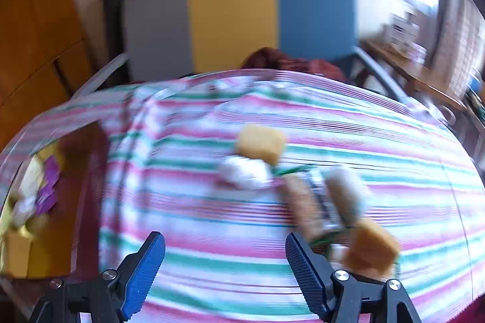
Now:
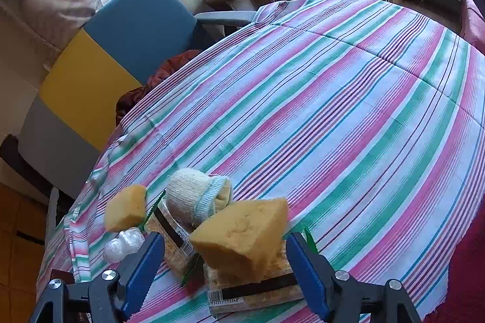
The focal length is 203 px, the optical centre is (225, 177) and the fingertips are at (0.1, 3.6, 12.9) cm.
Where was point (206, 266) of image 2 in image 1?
[338, 246]
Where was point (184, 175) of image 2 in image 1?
[353, 172]
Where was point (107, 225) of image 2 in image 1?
[243, 142]
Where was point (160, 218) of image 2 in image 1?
[310, 182]
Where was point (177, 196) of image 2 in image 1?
[347, 184]
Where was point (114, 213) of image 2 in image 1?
[257, 138]
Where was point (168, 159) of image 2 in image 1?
[315, 141]
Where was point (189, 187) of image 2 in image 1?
[357, 186]
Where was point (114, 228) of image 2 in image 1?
[245, 150]
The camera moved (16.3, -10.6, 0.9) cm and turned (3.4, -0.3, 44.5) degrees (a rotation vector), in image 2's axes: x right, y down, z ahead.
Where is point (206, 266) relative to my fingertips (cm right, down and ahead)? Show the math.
In image 1: (338, 246)
Lens distortion: too large to triangulate
Depth by eye ≈ 17.8 cm
Right of the camera ≈ -1.7 cm
Down from the camera ≈ 8.4 cm
From the fingertips = (right, down, depth) − fingertips = (-1.7, 8.4, 17.8) − (0.1, 3.6, 12.9) = (-1.8, 4.8, 4.9) cm
Is that point where the fingertips would close? no
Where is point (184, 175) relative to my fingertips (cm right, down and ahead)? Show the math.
In image 1: (353, 172)
Lens distortion: too large to triangulate
Depth by eye ≈ 21.5 cm
Right of the camera = (x − centre x) × depth / focal length = (184 − 225) × 21.5 / 203 = -4.3 cm
Down from the camera = (y − centre y) × depth / focal length = (175 − 177) × 21.5 / 203 = -0.2 cm
From the fingertips = (right, down, depth) − fingertips = (-4.3, -0.2, 21.5) − (0.1, 3.6, 12.9) = (-4.4, -3.8, 8.6) cm
Is that point where the fingertips would close? no
